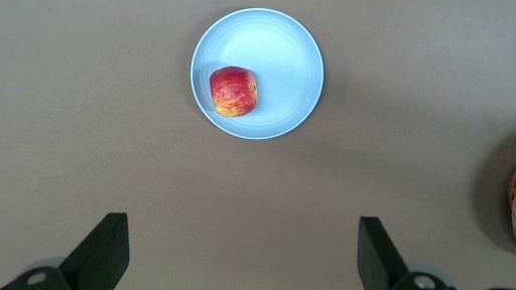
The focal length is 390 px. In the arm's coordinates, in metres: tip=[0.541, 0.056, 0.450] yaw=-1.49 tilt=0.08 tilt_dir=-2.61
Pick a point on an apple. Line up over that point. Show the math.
Apple: at (235, 93)
Spot straight below the gripper: (251, 91)
Offset right in the image ≈ -0.022 m
Offset up in the image ≈ 0.000 m
Image right, in the arm's axes = (cos(yaw), sin(yaw)) = (cos(-1.49), sin(-1.49)) = (0.081, -0.997)
Image up, in the arm's axes = (-sin(yaw), cos(yaw)) = (0.997, 0.081)
Move = offset right × image right + offset up × image up = -0.022 × (0.081, -0.997) + 0.000 × (0.997, 0.081) = (-0.002, 0.022) m
New position = tip + move = (0.541, 0.056) + (-0.002, 0.022) = (0.539, 0.078) m
Length of the move = √((-0.002)² + 0.022²) = 0.022 m
Lined up before the move (within 0.02 m)? 0.022 ≥ 0.02, so no
